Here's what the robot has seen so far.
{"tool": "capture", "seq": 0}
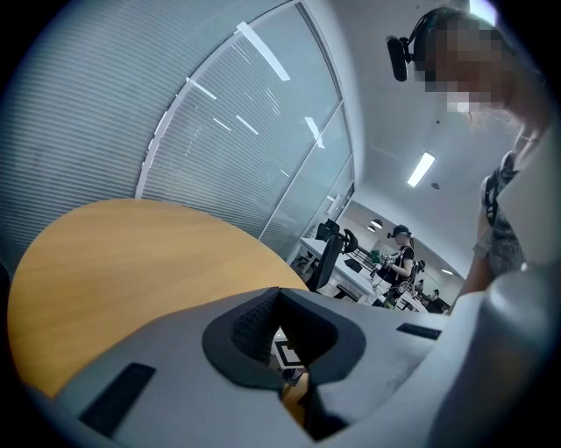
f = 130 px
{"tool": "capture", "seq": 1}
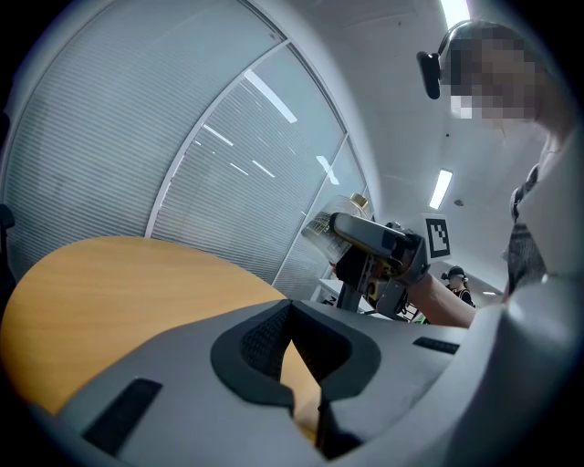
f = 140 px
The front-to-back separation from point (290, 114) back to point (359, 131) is 0.68 m.
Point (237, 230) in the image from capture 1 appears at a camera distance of 0.92 m.
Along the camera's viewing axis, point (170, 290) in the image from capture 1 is 0.34 m out.
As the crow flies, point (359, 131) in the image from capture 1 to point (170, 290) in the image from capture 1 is 2.35 m.
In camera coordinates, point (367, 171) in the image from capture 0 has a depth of 3.46 m.
